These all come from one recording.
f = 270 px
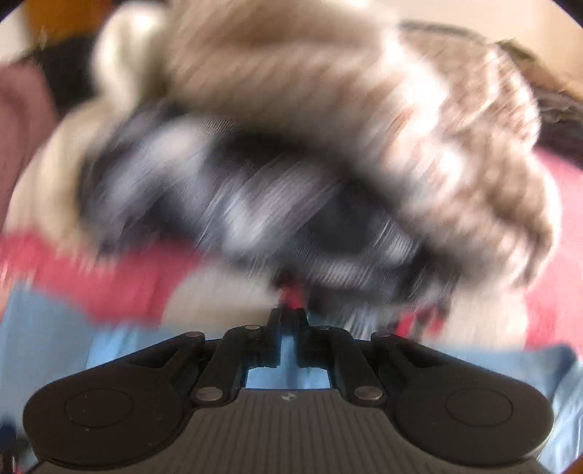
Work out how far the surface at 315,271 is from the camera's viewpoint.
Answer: Approximately 13.4 cm.
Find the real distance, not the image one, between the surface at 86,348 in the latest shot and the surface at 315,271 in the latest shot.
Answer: I get 15.9 cm.
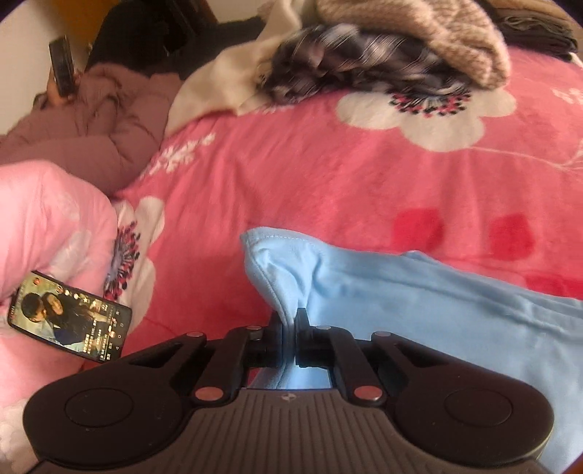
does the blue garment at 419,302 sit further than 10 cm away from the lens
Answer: Yes
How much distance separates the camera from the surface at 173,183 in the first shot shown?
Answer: 11.1 cm or so.
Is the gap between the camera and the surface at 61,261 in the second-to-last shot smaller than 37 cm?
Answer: Yes
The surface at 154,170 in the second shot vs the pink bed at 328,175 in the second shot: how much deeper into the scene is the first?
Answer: Approximately 13.1 cm.
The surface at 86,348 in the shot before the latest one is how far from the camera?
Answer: Around 13.7 cm.
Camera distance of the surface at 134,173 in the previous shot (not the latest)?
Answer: Estimated at 10.9 cm.
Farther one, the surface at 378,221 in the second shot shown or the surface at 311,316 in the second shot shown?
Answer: The surface at 378,221 in the second shot shown is the more distant one.
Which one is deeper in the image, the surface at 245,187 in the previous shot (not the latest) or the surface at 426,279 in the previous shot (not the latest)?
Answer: It's the surface at 426,279 in the previous shot (not the latest).
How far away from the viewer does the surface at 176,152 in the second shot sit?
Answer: 38.5 cm.
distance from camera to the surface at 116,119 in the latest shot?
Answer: It's about 42.4 cm away.
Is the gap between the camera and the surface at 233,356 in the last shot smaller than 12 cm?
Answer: Yes
